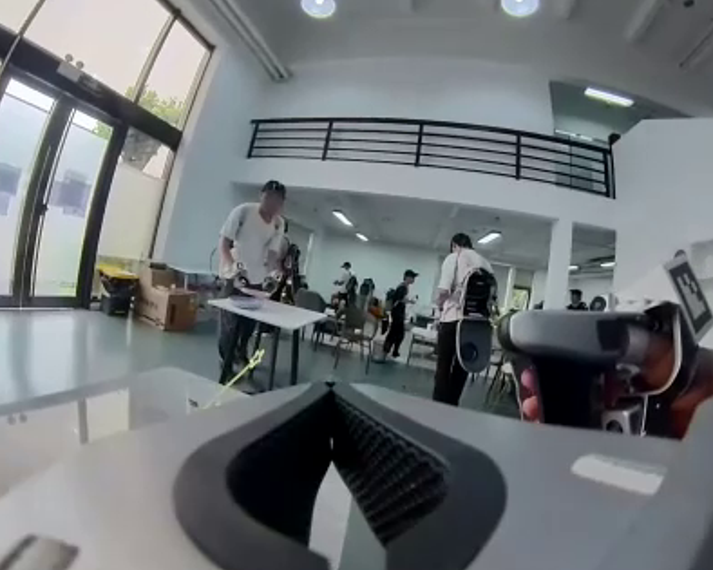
Does the camera see pixel 576,212 at a greater distance than pixel 82,297? Answer: Yep
Tell me whether pixel 205,355 is closer to the camera than pixel 451,51. Answer: Yep
i need the depth for pixel 386,24
Answer in feet. Answer: About 11.8 ft
What distance is pixel 399,263 from the camera at in feet? Answer: About 23.0 ft
Is pixel 174,76 at less than 7 ft from the camera? Answer: Nope
how far is it pixel 399,263 to pixel 82,297
Answer in feet. Answer: About 21.0 ft
